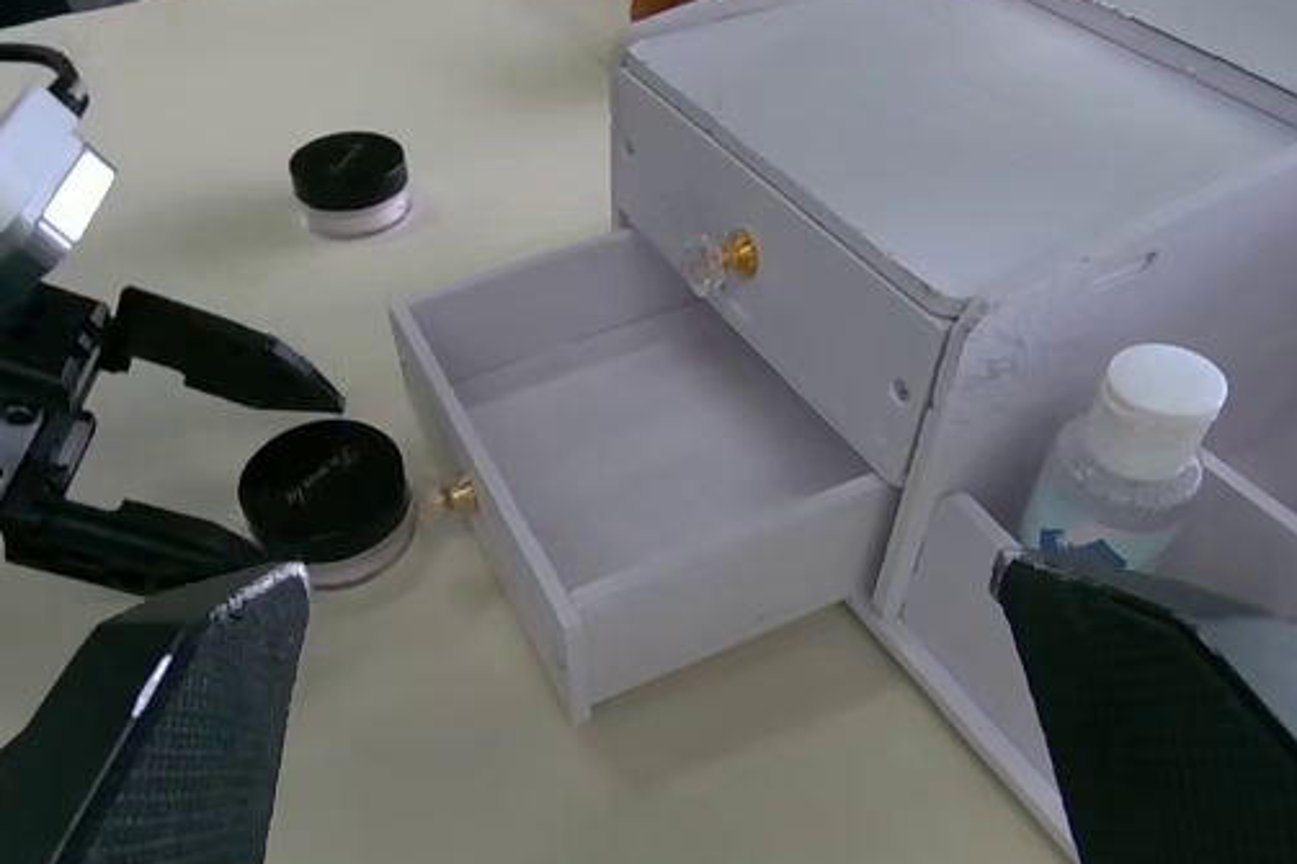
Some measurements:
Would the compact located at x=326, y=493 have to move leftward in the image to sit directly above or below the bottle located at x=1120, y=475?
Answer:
No
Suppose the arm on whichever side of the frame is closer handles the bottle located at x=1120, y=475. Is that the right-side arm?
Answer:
Yes
